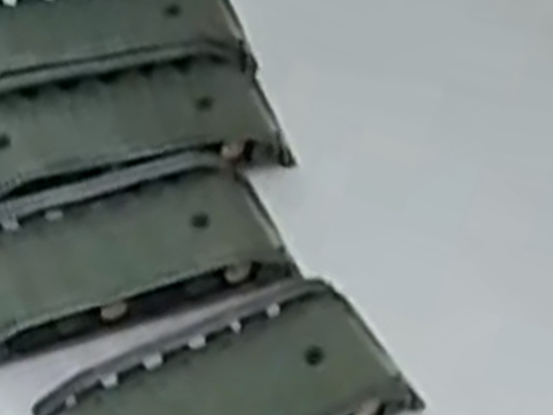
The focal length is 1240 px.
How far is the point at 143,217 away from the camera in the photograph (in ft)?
1.204

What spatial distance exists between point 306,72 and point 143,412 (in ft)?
0.673

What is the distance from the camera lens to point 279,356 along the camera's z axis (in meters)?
0.339

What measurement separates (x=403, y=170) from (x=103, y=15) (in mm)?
141

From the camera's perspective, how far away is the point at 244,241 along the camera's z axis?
367mm

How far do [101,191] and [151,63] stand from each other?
0.056 metres

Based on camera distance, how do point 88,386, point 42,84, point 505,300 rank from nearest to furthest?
point 88,386
point 42,84
point 505,300

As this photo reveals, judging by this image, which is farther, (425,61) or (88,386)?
(425,61)

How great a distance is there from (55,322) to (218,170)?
75 mm

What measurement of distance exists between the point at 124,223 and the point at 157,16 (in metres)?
0.089

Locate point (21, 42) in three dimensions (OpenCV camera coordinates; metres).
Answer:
(-0.084, -0.055, 0.406)

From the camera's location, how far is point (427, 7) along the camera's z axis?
0.502 m

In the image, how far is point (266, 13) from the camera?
1.621 ft

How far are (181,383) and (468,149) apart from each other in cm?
20.6

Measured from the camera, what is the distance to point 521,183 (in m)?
0.496

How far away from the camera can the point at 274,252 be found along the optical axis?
0.366 metres

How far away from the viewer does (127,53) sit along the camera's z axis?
40.6 cm

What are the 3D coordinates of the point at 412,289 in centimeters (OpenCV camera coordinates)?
(5.2, 3.2, 49.0)

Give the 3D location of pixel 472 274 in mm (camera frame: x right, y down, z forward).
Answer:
(75, 26, 491)

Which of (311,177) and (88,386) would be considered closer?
(88,386)

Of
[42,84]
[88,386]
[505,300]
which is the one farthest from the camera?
[505,300]

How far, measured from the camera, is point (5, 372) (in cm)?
33.7
